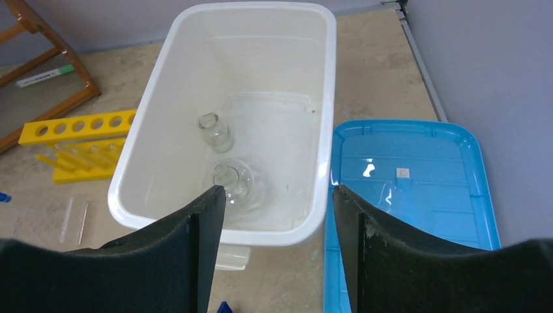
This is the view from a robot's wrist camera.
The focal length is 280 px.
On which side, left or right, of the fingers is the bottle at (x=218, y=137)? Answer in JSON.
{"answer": "left"}
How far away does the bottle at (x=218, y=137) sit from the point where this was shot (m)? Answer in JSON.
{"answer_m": 0.458}
